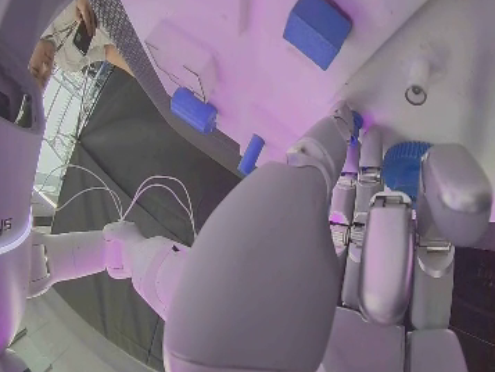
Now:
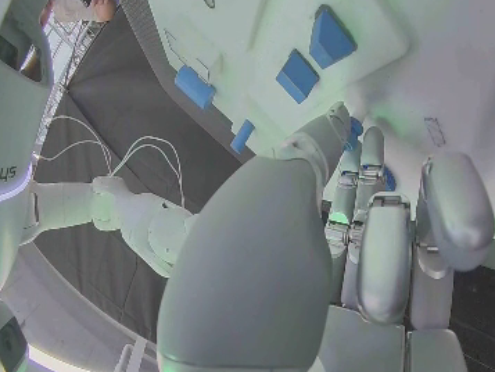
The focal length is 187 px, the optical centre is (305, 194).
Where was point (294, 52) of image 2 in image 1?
out of view
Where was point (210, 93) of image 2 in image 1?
[210, 114]
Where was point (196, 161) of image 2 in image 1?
[213, 196]
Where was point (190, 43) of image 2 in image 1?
[174, 49]
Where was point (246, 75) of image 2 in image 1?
[245, 73]
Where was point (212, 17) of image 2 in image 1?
out of view
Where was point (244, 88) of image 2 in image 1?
[246, 93]
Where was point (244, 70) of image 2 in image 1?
[242, 65]
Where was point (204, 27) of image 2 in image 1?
[186, 21]
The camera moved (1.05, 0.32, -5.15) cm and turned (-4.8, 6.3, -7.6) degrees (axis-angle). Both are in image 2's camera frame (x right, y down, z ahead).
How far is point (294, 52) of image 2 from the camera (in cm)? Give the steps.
In image 1: out of view, so can't triangulate
Depth by eye ≈ 10.4 cm
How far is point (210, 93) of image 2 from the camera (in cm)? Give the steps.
In image 1: (210, 114)
Lens distortion: too large to triangulate
Depth by eye ≈ 24.8 cm
